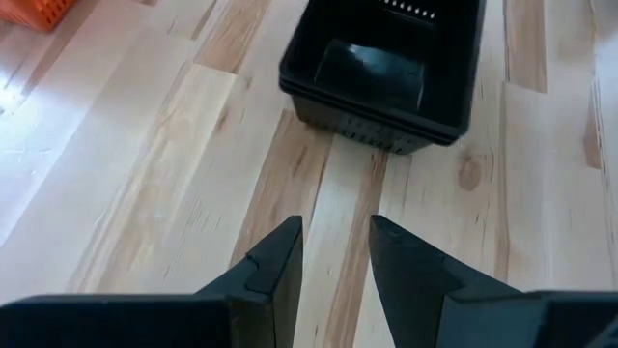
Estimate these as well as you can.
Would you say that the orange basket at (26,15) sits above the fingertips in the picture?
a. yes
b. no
a
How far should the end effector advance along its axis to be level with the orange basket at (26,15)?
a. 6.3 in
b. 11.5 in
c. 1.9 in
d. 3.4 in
a
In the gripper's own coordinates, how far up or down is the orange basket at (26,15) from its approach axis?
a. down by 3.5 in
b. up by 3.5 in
b
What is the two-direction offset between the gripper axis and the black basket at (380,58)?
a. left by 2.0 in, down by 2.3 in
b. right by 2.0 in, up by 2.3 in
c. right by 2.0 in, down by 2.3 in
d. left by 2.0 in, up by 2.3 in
b
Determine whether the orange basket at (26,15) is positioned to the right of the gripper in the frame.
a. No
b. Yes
a
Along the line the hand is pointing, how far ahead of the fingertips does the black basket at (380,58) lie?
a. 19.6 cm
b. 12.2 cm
a
